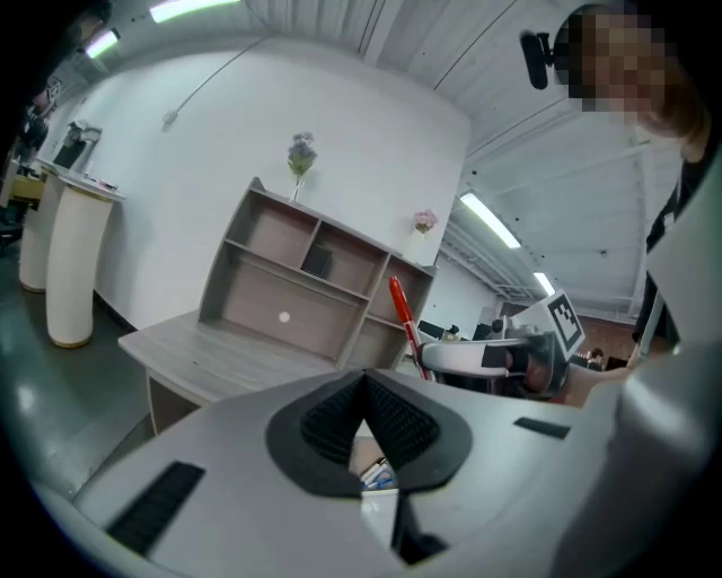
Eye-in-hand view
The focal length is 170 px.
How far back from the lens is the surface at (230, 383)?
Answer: 0.24 metres
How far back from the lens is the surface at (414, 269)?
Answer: 0.53 metres
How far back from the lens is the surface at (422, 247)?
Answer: 0.64 metres
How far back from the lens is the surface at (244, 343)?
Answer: 0.39 metres
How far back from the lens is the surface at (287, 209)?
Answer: 0.43 metres
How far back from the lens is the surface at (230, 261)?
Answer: 0.43 metres
